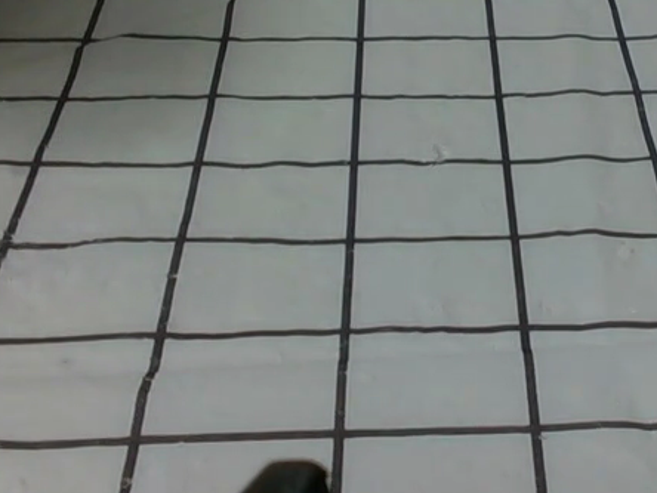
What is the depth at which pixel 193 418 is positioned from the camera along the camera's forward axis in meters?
0.338

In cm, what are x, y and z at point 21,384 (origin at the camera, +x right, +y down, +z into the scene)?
(-7.5, 3.4, 35.0)

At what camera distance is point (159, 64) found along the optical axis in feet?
1.551

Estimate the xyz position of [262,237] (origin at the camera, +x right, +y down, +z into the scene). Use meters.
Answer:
(-0.019, -0.003, 0.393)

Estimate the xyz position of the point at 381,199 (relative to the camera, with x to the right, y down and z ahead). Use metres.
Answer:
(0.016, -0.014, 0.406)

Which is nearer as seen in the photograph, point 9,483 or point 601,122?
point 9,483

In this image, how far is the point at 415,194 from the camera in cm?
40.7

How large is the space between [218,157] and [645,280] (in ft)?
0.460

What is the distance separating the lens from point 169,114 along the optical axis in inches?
17.57

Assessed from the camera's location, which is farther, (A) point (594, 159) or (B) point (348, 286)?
(A) point (594, 159)

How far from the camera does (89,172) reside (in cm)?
42.1

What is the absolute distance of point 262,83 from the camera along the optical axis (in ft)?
1.510

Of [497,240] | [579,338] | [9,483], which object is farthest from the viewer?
[497,240]

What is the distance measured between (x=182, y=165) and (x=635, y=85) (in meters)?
0.155

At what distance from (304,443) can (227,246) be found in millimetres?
81

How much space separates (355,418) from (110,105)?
0.166 metres

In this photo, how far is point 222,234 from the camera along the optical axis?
395 mm

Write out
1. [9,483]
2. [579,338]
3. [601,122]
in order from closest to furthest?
[9,483] < [579,338] < [601,122]

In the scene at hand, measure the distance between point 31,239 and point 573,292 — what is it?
6.04 inches

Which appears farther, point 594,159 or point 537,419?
point 594,159

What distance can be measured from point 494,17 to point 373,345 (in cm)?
18.3

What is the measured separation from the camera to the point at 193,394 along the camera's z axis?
1.130 feet

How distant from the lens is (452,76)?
460 millimetres
